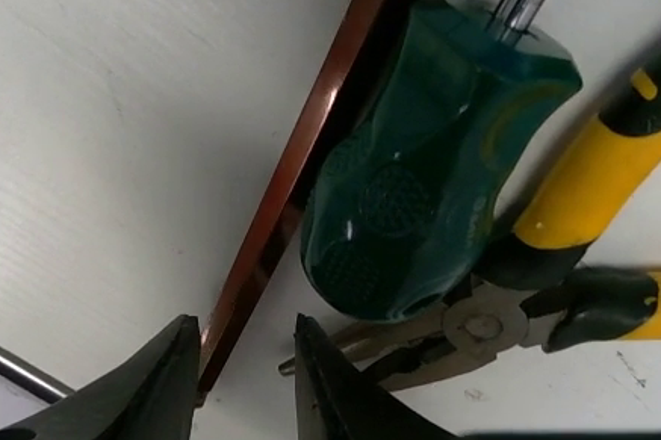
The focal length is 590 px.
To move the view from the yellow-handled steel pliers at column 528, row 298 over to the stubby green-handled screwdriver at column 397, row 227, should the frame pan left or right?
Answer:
Left.
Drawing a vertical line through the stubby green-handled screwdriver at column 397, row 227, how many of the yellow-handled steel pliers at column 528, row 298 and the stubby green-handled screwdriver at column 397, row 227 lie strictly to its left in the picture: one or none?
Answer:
None.
